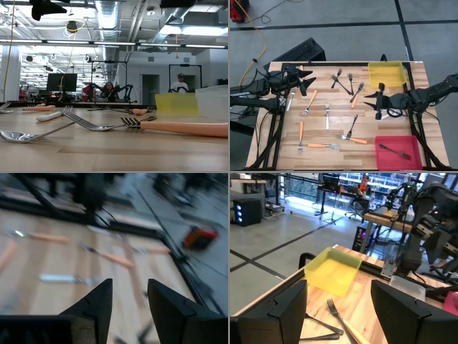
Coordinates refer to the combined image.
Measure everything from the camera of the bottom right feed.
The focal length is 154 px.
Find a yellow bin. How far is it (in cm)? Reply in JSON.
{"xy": [330, 270], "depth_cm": 71.9}
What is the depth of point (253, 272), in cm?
189.4
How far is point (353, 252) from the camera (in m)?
0.903
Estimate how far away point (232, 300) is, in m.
1.482
